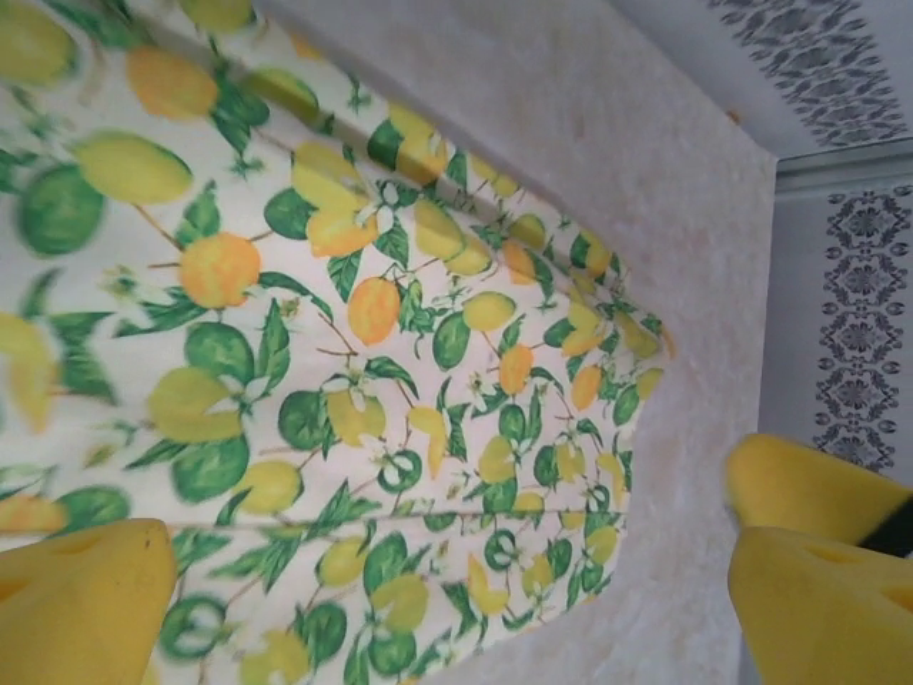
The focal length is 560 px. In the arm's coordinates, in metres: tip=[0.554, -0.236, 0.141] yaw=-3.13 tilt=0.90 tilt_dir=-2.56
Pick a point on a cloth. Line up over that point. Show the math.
Cloth: pixel (303, 336)
Going straight down, the gripper lands at: (197, 458)
Offset right in the picture ≈ 0.032 m
Offset up in the picture ≈ 0.037 m
Picture right, in the arm's axes = (cos(yaw), sin(yaw)) = (cos(-3.13), sin(-3.13)) = (-1.000, -0.012)
Picture up, in the arm's axes = (-sin(yaw), cos(yaw)) = (0.012, -1.000)
Move = offset right × picture right + offset up × picture up = 0.032 × (-1.000, -0.012) + 0.037 × (0.012, -1.000) = (-0.032, -0.037) m
Goal = tip + move = (0.554, -0.236) + (-0.032, -0.037) = (0.522, -0.273) m
Length of the move = √((-0.032)² + (-0.037)²) = 0.049 m
Lined up to begin with (within 0.02 m)? 0.049 ≥ 0.02, so no
